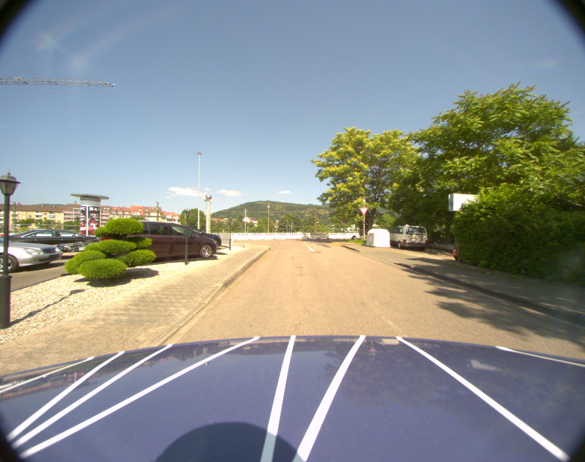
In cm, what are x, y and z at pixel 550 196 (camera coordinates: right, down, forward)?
(775, -112, 619)

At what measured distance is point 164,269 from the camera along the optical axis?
25.4 feet

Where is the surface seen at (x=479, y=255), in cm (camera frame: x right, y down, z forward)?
(683, 81, 754)

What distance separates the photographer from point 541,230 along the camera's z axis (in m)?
5.65

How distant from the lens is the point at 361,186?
23702 mm

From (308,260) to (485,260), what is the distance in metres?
7.11

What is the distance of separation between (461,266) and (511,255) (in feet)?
6.92

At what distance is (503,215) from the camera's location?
256 inches

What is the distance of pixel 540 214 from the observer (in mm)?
5877

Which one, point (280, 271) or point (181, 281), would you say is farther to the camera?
point (280, 271)

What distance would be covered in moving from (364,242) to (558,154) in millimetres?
13567

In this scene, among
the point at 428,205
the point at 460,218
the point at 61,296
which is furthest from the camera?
the point at 428,205

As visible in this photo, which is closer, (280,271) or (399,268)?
(280,271)

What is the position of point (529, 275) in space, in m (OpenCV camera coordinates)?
(6.90, 1.24, 6.01)

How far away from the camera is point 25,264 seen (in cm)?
699

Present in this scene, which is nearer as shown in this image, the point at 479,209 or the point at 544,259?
the point at 544,259

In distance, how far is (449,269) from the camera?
340 inches

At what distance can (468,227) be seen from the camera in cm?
786

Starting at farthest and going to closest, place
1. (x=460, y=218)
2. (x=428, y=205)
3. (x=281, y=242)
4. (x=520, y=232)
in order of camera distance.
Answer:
(x=281, y=242) → (x=428, y=205) → (x=460, y=218) → (x=520, y=232)

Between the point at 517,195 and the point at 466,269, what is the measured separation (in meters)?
3.06

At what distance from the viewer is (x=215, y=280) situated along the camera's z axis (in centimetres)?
655

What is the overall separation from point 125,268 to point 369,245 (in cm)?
1663

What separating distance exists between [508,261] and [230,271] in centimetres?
938
